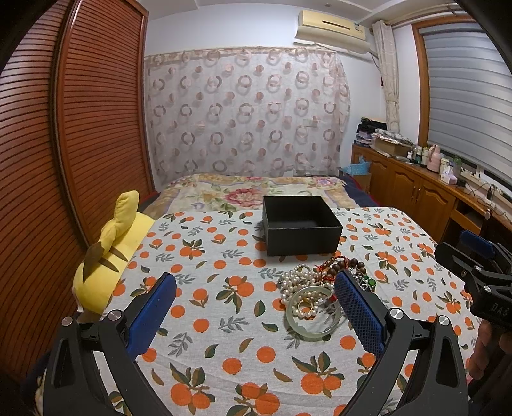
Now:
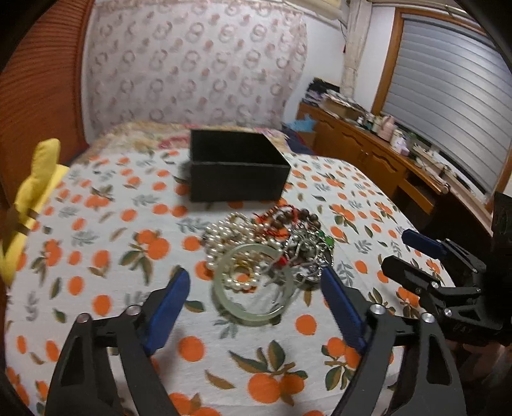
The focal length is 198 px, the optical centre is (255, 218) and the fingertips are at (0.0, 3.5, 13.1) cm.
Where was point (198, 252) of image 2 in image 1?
[275, 292]
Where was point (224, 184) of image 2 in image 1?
[293, 243]
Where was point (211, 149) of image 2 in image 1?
[281, 214]
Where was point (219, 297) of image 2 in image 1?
[289, 322]
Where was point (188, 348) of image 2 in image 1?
[264, 354]
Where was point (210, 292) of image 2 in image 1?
[283, 319]
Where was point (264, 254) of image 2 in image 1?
[321, 293]
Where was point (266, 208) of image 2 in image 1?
[324, 259]
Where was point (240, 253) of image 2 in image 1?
[304, 293]
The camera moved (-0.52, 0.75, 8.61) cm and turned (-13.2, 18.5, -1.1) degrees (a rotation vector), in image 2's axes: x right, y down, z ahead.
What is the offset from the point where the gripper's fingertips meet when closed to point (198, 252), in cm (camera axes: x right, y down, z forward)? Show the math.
Same point in image 1: (275, 292)
Lens distortion: too large to triangulate
Estimated depth ≈ 19.0 cm
Right of the camera ≈ -5.7 cm
Down from the camera ≈ 3.5 cm
Offset = (right, down, depth) − fingertips = (-5.7, 3.5, 19.0) − (0.0, 3.5, 13.1) = (-5.7, 0.0, 5.9) cm
Would the fingertips close on that exact spot? no
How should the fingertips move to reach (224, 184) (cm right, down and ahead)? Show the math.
Same point in image 1: (293, 243)
Lens distortion: too large to triangulate
Estimated depth ≈ 23.6 cm
Right of the camera = (x − centre x) × depth / focal length = (224 − 255) × 23.6 / 198 = -3.7 cm
Down from the camera = (y − centre y) × depth / focal length = (184 − 218) × 23.6 / 198 = -4.1 cm
Offset = (right, down, depth) − fingertips = (-3.7, -4.1, 23.6) − (0.0, 3.5, 13.1) = (-3.7, -7.6, 10.5) cm
Would the fingertips close on that exact spot? no
